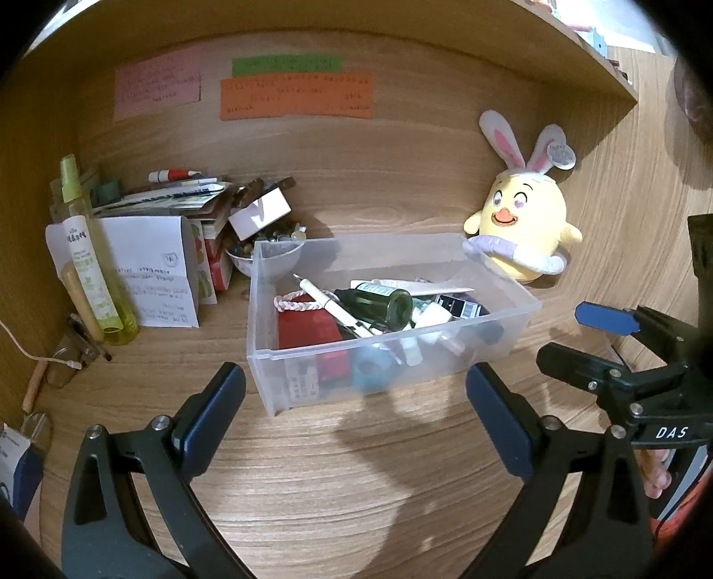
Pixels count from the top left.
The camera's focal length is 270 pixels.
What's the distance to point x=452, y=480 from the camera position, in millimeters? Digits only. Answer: 156
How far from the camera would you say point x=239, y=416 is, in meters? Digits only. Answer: 0.192
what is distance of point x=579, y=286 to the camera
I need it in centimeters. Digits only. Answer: 33.6
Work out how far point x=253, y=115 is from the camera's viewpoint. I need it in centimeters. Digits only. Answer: 29.1
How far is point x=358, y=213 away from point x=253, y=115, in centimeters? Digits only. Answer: 21.5
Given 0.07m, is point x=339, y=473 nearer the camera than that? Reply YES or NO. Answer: NO.
